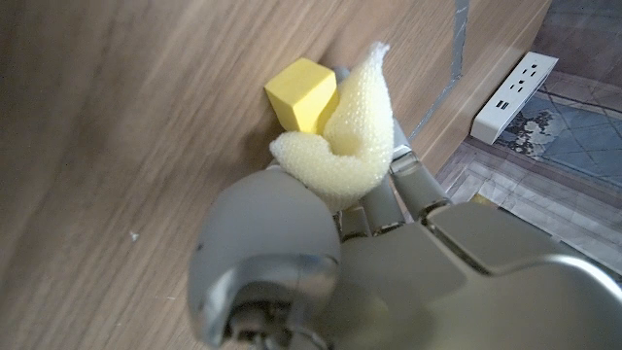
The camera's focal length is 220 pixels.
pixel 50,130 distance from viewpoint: 2.2in.
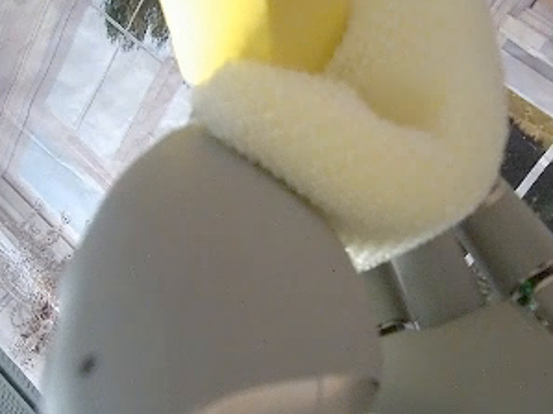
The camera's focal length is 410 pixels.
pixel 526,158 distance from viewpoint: 17.8in.
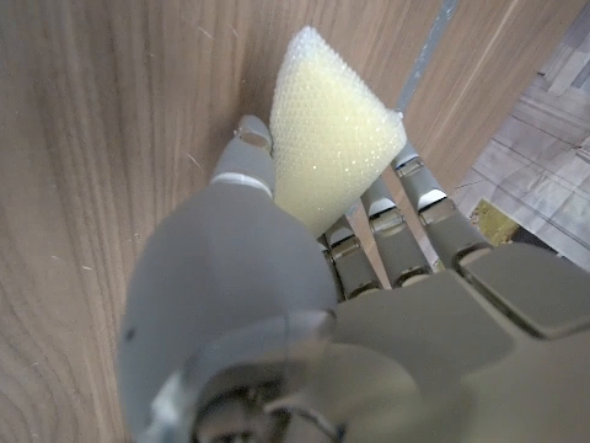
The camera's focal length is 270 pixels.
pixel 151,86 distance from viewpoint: 5.8in.
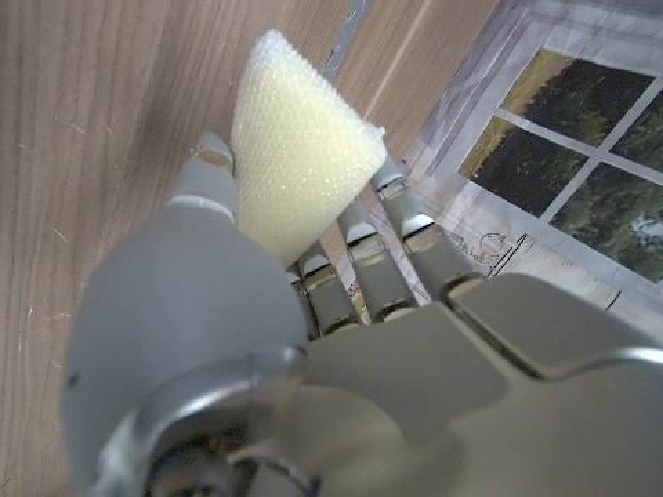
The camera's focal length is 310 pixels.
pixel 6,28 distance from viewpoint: 4.6in.
